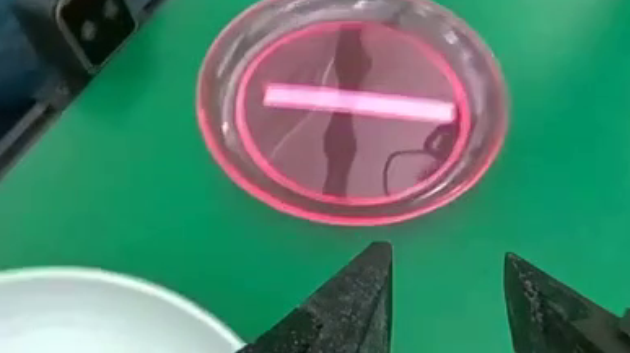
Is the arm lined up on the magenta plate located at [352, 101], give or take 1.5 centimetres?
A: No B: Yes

A

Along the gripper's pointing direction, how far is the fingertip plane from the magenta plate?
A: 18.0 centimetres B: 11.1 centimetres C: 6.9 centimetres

A

